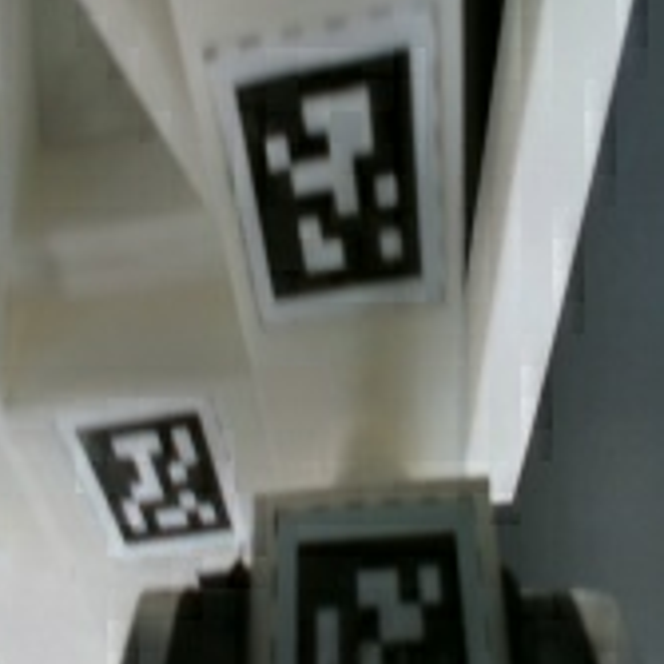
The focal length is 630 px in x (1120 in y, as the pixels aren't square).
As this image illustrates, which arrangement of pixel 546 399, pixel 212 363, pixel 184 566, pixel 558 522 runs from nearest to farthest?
1. pixel 212 363
2. pixel 184 566
3. pixel 546 399
4. pixel 558 522

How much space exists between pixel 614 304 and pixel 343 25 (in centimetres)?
19.3

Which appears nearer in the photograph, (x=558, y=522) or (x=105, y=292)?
(x=105, y=292)

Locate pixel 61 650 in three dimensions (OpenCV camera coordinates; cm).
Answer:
(-5.5, 3.6, 13.1)

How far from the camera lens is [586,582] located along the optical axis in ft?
1.049

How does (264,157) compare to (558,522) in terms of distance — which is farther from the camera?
(558,522)

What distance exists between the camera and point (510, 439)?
0.219m

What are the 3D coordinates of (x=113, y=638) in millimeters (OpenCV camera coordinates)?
(-44, 35, 129)

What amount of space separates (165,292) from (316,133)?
0.035 m

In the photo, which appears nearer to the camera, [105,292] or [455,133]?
[455,133]

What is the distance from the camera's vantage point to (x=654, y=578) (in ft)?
1.040

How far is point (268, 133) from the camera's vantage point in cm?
7.4

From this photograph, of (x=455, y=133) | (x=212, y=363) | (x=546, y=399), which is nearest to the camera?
(x=455, y=133)

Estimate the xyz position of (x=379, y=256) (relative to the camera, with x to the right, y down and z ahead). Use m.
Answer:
(0.006, -0.006, 0.082)

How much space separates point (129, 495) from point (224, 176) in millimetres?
46

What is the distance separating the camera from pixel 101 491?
4.21 inches

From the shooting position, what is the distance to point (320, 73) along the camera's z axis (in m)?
0.070

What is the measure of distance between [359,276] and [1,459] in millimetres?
62

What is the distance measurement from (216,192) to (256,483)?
0.120ft

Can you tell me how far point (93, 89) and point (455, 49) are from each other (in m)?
0.060

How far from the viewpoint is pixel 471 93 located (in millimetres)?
189

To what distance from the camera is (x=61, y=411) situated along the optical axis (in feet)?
0.321

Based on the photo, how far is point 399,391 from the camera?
9.3 centimetres
